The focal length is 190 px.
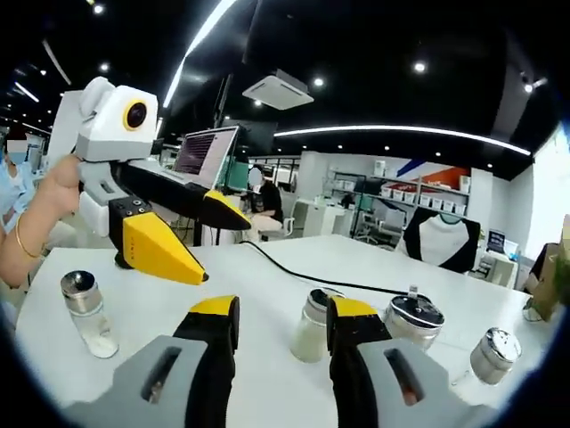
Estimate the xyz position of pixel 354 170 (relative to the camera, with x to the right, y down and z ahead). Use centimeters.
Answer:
(209.9, -124.7, 509.7)

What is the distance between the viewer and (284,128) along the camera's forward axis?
4869mm

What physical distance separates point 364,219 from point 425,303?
4.652m

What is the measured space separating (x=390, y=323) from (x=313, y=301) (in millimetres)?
84

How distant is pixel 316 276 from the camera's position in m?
0.434

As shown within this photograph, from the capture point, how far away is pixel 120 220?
0.068m

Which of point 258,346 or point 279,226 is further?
point 279,226

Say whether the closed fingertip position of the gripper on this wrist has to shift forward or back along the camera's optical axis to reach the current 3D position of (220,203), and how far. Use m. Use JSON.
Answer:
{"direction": "forward", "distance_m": 0.020}

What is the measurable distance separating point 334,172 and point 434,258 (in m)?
4.926

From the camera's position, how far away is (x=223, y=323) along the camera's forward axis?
0.242ft

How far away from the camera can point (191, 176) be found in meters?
0.601

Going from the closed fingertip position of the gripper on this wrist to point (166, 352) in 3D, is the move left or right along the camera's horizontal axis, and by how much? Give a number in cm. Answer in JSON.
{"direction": "left", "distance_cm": 5.1}

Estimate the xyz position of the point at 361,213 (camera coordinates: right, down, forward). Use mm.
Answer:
(1930, -5, 4301)

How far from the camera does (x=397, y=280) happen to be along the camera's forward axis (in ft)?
1.498

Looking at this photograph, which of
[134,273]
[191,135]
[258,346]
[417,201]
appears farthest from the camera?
[417,201]

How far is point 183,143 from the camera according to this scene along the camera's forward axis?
709mm

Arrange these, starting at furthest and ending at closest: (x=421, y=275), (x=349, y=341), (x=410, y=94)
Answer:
(x=410, y=94) > (x=421, y=275) > (x=349, y=341)

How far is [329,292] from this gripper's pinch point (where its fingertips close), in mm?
86

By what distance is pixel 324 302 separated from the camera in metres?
0.172

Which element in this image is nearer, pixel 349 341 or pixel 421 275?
pixel 349 341

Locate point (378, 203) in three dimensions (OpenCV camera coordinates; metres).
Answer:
(2.588, -0.266, 4.547)

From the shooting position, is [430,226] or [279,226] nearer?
[430,226]

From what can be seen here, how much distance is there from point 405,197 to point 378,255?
4.345 metres

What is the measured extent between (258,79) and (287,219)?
7.397 feet

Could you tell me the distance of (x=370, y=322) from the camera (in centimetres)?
7.0

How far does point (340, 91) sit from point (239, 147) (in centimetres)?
231.4

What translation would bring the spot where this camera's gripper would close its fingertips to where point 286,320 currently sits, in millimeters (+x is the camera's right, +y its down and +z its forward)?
(-4, 108, 128)
